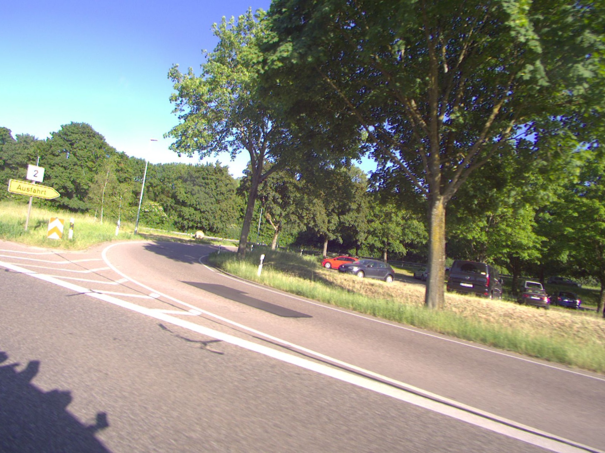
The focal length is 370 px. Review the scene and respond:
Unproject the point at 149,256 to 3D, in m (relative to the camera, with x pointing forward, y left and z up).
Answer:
(18.39, 7.70, -1.48)

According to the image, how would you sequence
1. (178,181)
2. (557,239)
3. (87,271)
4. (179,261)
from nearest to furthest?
(87,271) < (179,261) < (557,239) < (178,181)

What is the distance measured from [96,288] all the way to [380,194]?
12142mm

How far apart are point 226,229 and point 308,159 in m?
59.8

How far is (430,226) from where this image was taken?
1149 cm

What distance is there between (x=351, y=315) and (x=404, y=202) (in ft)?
27.2

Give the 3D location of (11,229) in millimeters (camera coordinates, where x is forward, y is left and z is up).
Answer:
(14047, 11443, -117)

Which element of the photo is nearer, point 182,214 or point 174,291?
point 174,291

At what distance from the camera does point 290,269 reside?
63.9 feet

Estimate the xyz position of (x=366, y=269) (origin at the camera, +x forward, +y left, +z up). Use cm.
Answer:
(2501, -424, -276)

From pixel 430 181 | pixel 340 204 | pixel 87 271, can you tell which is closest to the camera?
pixel 87 271

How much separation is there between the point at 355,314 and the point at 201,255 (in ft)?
69.0

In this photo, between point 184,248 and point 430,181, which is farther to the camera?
point 184,248

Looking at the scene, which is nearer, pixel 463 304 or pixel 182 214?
pixel 463 304

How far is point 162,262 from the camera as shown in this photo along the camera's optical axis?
16706 millimetres

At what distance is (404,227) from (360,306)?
45558 mm

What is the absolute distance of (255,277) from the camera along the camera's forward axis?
15.8 meters

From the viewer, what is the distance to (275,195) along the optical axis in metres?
41.4

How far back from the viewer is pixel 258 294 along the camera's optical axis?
11282 millimetres

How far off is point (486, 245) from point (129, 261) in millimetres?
27163

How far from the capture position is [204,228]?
75.5m

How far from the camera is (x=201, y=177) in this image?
72.7 metres

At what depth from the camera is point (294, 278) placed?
17700 millimetres
